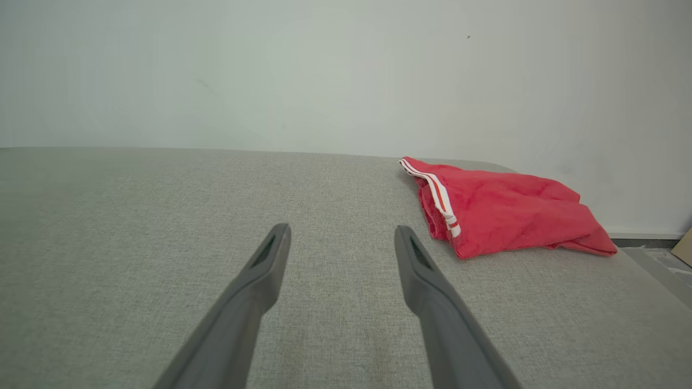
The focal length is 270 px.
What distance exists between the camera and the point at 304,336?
0.568 feet

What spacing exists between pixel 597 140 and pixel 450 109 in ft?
1.340

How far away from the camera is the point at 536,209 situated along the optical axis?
26.8 cm

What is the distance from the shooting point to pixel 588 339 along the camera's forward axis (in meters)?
0.190

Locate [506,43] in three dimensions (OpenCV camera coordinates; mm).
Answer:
(332, -308, 535)

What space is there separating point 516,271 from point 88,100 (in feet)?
2.800

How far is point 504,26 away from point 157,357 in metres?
0.713

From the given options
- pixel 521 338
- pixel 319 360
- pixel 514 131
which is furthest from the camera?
pixel 514 131

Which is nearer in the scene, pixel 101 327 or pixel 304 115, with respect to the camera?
pixel 101 327

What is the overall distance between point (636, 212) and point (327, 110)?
3.224 feet

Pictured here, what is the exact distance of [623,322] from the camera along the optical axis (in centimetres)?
20.6

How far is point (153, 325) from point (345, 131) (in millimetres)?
519

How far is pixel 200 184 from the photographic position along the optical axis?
319 mm

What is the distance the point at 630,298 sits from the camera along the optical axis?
230 mm

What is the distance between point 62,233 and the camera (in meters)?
0.238

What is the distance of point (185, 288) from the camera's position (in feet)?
0.639

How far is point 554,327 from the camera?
0.642 ft

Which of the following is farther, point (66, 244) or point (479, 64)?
point (479, 64)

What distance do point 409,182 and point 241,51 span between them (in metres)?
0.437

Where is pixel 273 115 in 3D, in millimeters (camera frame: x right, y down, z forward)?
(-159, -176, 600)

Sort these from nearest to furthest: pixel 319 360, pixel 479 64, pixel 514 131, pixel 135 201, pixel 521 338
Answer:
pixel 319 360 → pixel 521 338 → pixel 135 201 → pixel 479 64 → pixel 514 131

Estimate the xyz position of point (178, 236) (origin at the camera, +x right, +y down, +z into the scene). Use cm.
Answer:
(-15.0, 3.9, 23.9)

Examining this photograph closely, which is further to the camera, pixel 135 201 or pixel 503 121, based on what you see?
pixel 503 121
